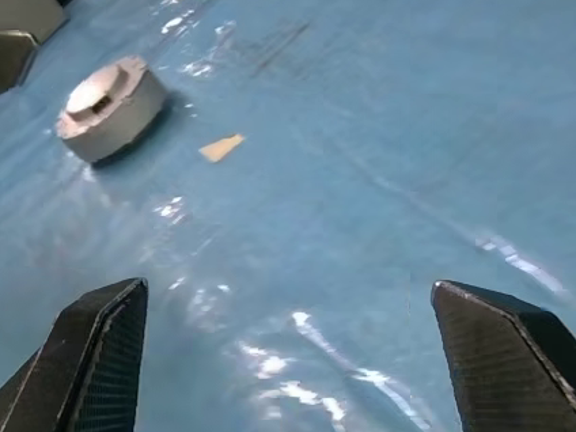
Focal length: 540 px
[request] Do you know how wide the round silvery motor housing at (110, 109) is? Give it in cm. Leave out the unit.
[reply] 8
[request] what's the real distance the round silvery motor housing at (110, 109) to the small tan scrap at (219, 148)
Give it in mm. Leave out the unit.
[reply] 91
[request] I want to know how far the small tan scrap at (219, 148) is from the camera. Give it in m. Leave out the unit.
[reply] 0.33
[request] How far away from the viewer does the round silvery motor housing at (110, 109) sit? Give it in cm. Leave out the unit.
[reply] 37
